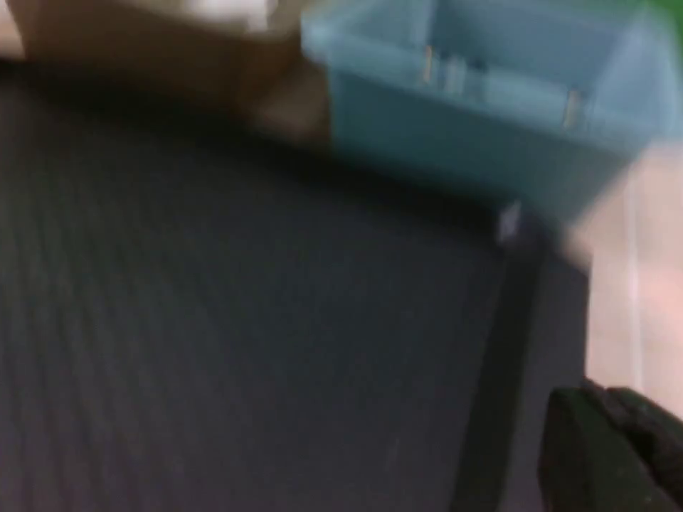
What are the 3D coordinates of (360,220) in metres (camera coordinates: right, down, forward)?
(0.012, -0.023, 0.412)

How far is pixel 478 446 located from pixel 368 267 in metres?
0.14

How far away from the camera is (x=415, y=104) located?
370 millimetres

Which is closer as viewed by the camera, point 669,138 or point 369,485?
point 369,485

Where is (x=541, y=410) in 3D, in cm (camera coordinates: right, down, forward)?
(8.3, 6.4, 26.5)

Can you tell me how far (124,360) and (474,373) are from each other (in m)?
0.16

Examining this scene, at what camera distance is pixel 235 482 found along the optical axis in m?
0.24

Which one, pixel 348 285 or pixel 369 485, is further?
pixel 348 285

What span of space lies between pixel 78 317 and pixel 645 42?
47.7cm

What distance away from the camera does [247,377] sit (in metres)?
0.28

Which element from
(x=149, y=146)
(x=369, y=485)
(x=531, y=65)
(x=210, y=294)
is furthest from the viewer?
(x=531, y=65)

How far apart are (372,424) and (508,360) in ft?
0.24

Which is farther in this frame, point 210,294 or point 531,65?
point 531,65

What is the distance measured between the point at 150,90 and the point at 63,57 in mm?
81

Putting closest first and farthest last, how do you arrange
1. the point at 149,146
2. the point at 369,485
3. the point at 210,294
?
the point at 369,485
the point at 210,294
the point at 149,146

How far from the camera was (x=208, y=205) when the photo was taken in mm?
390

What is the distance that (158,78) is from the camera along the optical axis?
453 mm

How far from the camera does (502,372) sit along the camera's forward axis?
0.29 m

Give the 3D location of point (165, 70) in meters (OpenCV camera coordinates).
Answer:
(-0.119, -0.126, 0.445)

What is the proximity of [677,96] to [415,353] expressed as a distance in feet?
0.79

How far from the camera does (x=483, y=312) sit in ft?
1.17

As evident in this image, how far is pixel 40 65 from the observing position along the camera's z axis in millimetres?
449

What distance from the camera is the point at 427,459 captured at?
0.872ft
